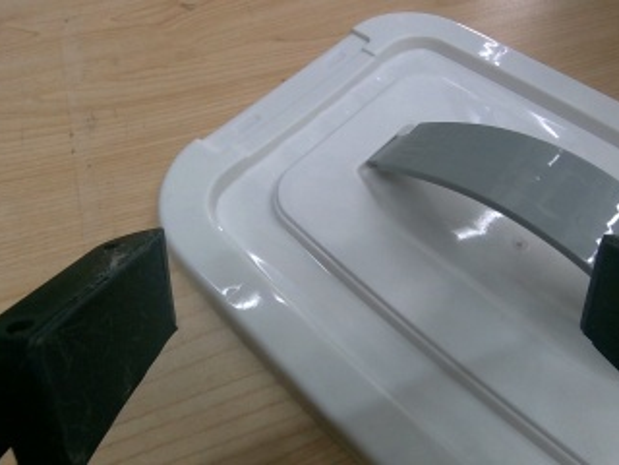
What's the depth to point x=416, y=299? Answer in inches.
Answer:
roughly 5.7 inches
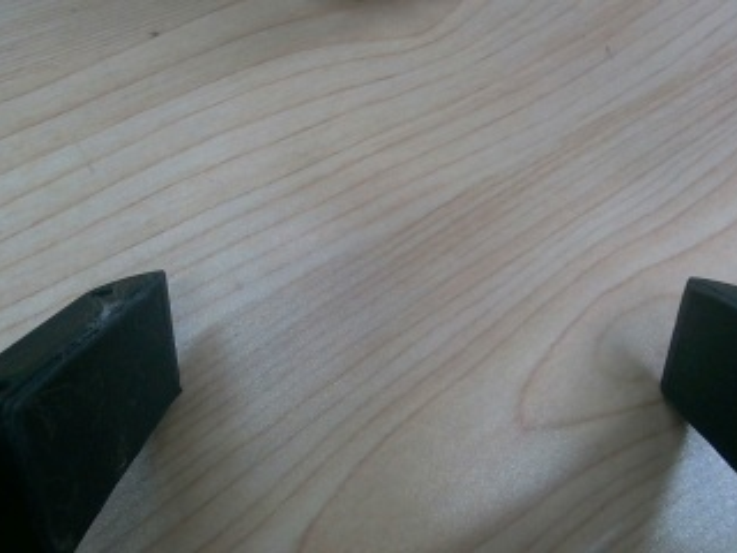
What's the depth to point x=530, y=63? Answer in inches.
Answer:
roughly 5.1 inches
